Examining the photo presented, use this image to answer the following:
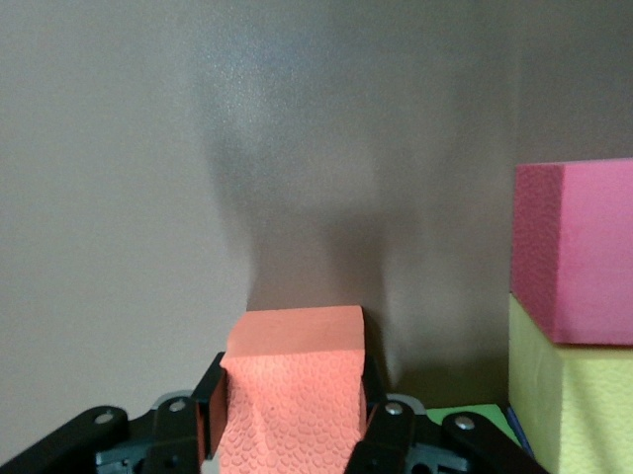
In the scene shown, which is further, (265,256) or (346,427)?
(265,256)

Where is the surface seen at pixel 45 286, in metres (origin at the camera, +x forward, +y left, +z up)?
(0.204, 0.147, -0.024)

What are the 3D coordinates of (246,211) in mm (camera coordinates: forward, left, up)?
(187, 35, 14)

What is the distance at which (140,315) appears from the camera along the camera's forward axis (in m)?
0.203

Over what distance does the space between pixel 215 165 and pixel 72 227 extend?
3.28 inches

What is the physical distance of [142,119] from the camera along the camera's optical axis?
0.596 ft

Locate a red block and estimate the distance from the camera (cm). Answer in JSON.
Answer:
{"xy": [574, 253], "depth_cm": 12.3}

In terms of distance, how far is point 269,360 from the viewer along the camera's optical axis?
138 mm

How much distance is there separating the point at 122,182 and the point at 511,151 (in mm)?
185

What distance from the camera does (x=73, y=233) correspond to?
7.72 inches

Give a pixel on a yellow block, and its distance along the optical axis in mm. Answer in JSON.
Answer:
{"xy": [570, 405], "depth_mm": 129}

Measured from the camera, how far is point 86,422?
104mm

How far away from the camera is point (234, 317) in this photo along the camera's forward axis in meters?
0.198

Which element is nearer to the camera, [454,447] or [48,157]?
[454,447]

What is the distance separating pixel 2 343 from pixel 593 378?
0.282m

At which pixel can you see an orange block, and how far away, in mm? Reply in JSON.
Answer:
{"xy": [295, 341], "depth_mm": 149}

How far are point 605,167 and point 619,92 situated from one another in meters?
0.073

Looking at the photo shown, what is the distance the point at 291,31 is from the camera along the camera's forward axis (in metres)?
0.168

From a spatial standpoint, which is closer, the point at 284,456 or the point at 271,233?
the point at 284,456

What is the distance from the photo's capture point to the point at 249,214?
0.187m
